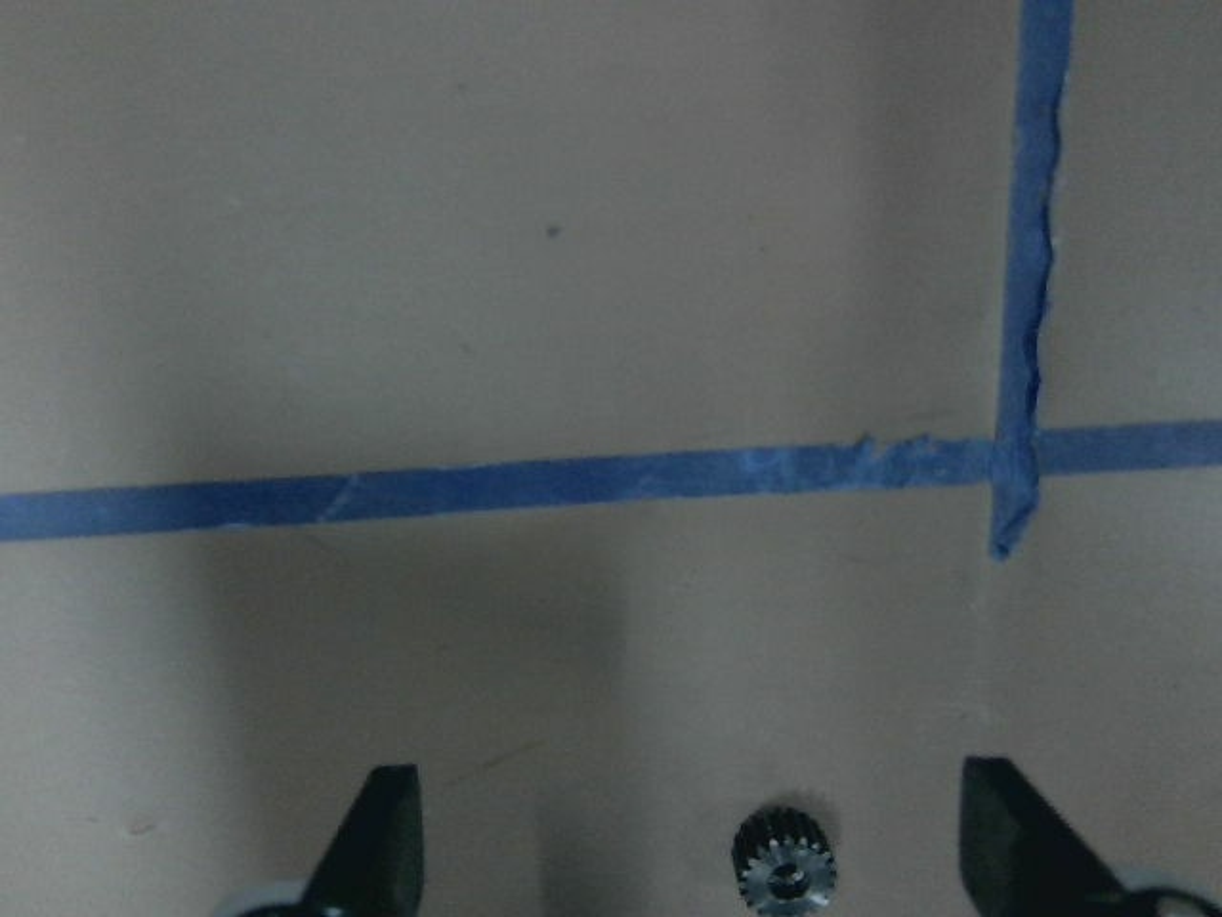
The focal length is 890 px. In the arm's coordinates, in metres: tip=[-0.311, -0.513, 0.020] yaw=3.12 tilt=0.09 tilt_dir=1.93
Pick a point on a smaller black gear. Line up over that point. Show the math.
Smaller black gear: pixel (783, 854)
Where the gripper would land: (669, 697)
Error right in the image ≈ 0.024 m
Error up in the image ≈ -0.033 m
Image right, in the arm's axes = (cos(yaw), sin(yaw)) = (cos(3.12), sin(3.12)) = (-1.000, 0.022)
Image up, in the arm's axes = (-sin(yaw), cos(yaw)) = (-0.022, -1.000)
Move = error right * image right + error up * image up = 0.024 * (-1.000, 0.022) + (-0.033) * (-0.022, -1.000) = (-0.023, 0.034) m
Target = tip + move = (-0.311, -0.513) + (-0.023, 0.034) = (-0.334, -0.479) m
Distance to move = sqrt((-0.023)^2 + 0.034^2) = 0.041 m
Lined up before moving (within 0.02 m)? 0.041 >= 0.02, so no
